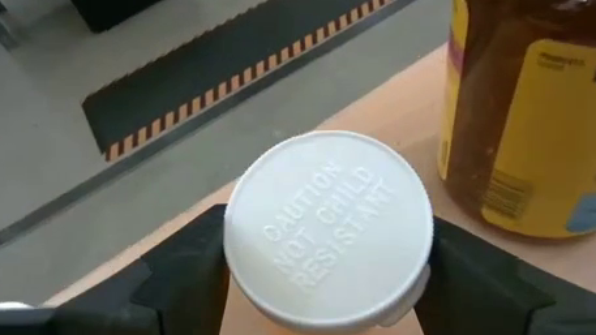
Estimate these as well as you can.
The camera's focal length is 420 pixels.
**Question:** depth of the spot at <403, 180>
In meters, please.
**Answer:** 0.093

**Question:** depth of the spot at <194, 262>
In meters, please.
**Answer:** 0.075

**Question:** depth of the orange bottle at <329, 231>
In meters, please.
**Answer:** 0.089

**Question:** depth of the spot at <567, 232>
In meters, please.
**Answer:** 0.154

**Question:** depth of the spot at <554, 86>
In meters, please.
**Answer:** 0.108

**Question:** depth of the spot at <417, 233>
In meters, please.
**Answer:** 0.087

